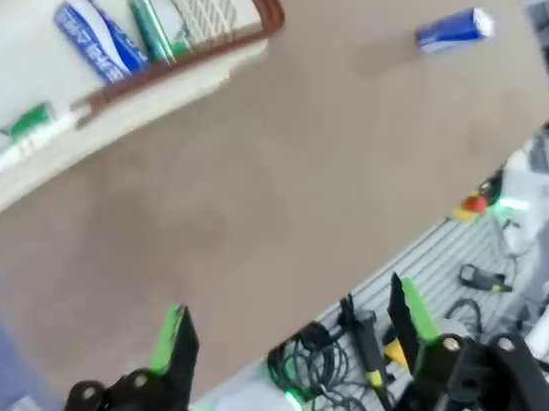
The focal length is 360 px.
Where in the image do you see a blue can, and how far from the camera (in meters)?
(98, 37), 0.316 meters

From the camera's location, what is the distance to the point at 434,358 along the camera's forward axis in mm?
91

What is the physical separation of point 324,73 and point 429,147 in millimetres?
218

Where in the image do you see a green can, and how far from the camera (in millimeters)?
[157,26], 340 millimeters

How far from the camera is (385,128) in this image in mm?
513

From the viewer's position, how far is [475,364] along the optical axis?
90 mm

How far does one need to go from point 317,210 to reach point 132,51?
30.4 cm

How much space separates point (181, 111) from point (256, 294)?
0.247 m

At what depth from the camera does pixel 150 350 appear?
1.358 ft

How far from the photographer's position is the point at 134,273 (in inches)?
15.79

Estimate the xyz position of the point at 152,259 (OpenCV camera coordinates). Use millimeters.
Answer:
(-144, 64, 408)

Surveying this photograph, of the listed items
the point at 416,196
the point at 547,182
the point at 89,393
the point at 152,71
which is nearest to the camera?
the point at 89,393

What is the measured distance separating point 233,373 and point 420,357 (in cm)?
41.8

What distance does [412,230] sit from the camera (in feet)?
1.804

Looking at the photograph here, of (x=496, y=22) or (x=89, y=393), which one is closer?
(x=89, y=393)

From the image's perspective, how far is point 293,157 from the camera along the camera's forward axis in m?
0.463

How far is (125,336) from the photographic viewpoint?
15.80 inches

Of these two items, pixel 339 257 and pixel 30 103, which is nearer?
pixel 30 103

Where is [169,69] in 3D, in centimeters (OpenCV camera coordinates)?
(-6.6, -8.5, 20.9)
